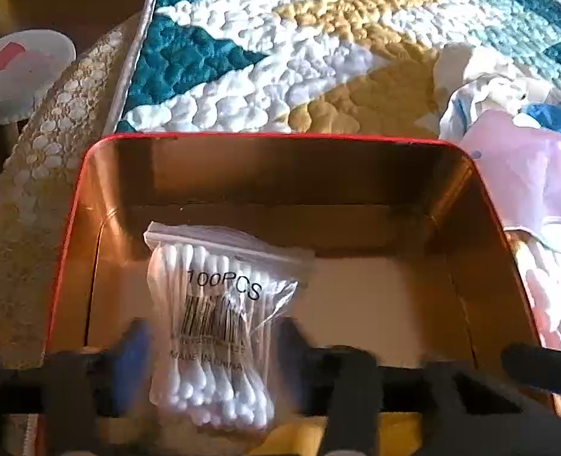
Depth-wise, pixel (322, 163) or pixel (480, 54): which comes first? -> pixel (322, 163)
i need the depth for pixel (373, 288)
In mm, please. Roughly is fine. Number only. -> 229
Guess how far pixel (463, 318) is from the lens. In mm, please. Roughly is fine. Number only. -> 220
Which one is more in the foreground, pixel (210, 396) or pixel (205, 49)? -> pixel (210, 396)
